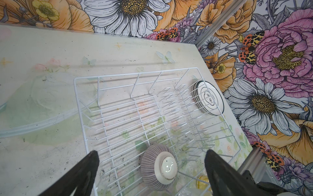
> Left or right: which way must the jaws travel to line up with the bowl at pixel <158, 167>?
right
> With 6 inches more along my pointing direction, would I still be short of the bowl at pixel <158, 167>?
no
